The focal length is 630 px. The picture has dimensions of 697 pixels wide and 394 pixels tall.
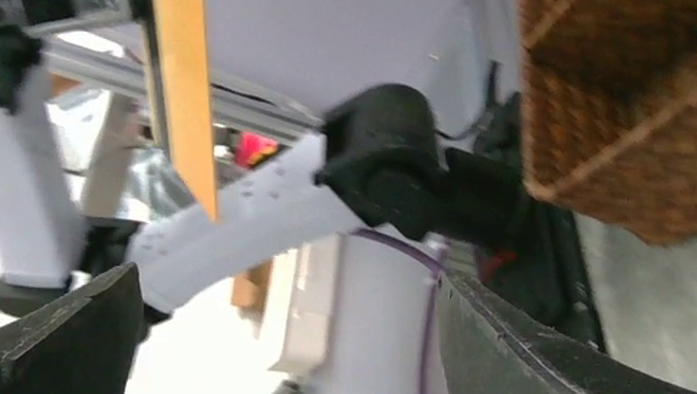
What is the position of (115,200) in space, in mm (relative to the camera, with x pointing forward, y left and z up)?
(988, 378, -6)

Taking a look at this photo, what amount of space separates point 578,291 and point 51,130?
0.352 meters

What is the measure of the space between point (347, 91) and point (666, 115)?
54.5 cm

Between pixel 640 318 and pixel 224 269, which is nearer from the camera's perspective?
pixel 640 318

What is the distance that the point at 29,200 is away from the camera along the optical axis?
407mm

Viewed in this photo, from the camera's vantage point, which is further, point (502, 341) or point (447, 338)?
point (447, 338)

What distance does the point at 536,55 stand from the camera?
366 millimetres

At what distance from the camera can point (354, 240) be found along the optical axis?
796 millimetres

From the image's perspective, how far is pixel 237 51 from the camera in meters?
0.719

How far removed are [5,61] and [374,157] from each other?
0.217 m

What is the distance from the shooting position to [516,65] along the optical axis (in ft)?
1.741

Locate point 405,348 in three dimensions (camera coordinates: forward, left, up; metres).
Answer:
(0.575, -0.052, -0.139)

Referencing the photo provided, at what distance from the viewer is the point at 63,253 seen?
461mm

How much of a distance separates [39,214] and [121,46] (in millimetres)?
366

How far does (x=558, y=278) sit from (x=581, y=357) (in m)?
0.318

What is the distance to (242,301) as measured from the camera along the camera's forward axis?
2.926 meters

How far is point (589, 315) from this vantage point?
1.209 ft

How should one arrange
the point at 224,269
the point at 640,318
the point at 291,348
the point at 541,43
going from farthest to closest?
the point at 291,348, the point at 224,269, the point at 541,43, the point at 640,318

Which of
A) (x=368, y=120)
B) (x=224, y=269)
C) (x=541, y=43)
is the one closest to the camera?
(x=541, y=43)

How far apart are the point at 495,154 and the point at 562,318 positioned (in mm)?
164

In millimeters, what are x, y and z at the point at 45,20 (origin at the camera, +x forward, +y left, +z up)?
(227, 114, 66)

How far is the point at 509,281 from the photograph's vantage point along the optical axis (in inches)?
17.25

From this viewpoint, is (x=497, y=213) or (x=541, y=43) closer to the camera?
(x=541, y=43)
